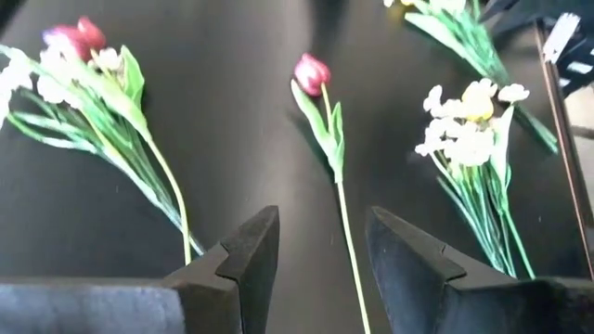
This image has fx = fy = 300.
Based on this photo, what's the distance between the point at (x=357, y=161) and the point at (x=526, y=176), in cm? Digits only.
23.4

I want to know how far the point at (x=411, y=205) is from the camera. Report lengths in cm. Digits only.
33.9

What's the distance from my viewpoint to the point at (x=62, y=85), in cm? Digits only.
27.1

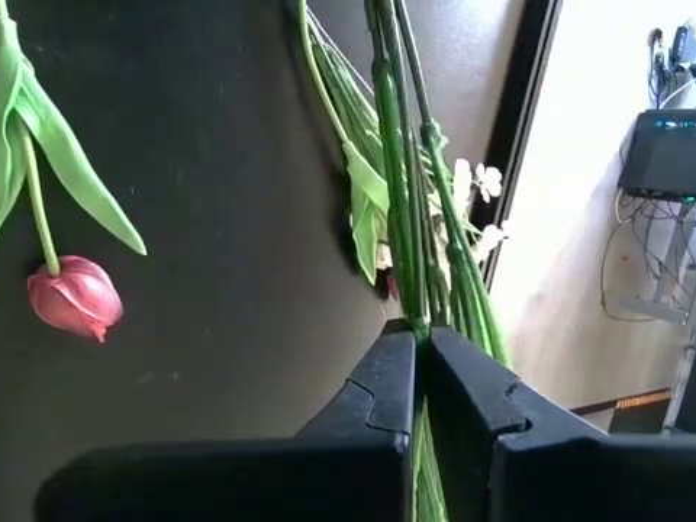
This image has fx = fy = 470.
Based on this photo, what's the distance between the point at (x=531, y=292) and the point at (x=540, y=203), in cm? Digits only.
44.5

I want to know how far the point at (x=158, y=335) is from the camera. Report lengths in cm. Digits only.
30.5

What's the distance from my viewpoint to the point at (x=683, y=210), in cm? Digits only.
289.0

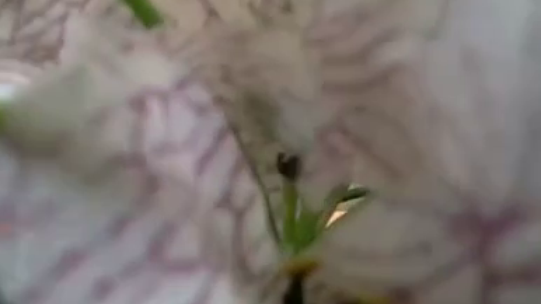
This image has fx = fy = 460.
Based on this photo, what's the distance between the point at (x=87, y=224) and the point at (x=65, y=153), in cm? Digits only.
1.1

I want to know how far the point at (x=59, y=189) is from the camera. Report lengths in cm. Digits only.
6.5

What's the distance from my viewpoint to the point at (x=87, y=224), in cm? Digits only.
6.7

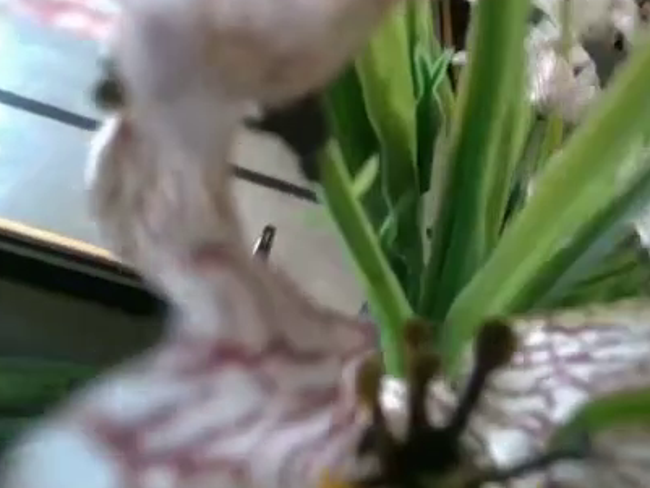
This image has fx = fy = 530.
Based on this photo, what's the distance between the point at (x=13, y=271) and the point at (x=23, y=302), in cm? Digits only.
2.9

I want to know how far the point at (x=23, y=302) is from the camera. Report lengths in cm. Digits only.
38.3

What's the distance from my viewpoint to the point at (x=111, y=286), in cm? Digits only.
40.4

